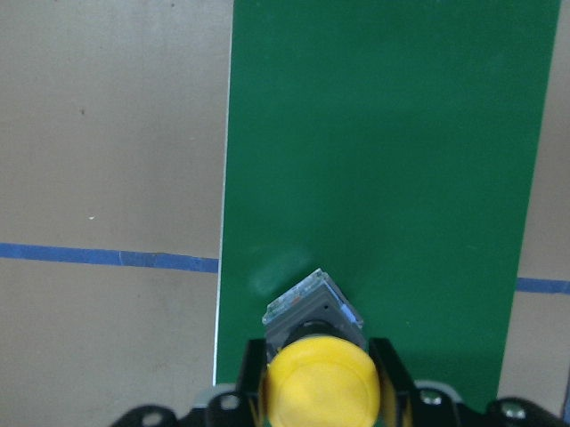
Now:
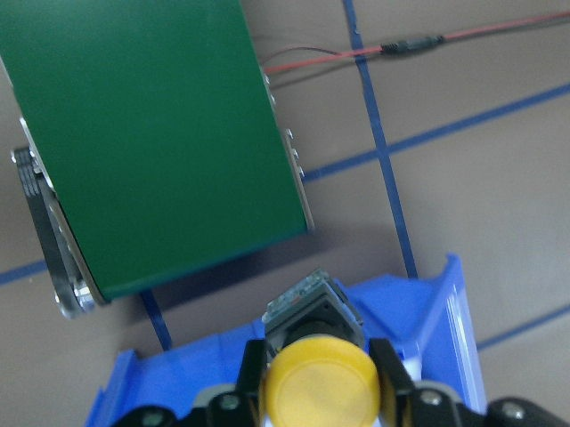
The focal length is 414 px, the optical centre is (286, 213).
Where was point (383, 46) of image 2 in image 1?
out of view
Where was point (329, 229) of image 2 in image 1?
out of view
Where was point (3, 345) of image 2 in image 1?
out of view
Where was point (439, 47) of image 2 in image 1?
out of view
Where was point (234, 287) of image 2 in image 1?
out of view
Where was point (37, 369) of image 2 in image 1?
out of view
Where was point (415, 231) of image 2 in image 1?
out of view
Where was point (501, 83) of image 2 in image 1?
out of view
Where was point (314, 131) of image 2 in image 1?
out of view
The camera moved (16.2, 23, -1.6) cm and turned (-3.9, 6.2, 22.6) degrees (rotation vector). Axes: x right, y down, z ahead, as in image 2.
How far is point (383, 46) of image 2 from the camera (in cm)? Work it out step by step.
In image 1: out of view, so can't triangulate
Depth by eye ~ 35.5 cm
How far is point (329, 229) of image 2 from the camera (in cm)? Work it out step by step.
In image 1: out of view, so can't triangulate
Depth by eye ~ 38.1 cm
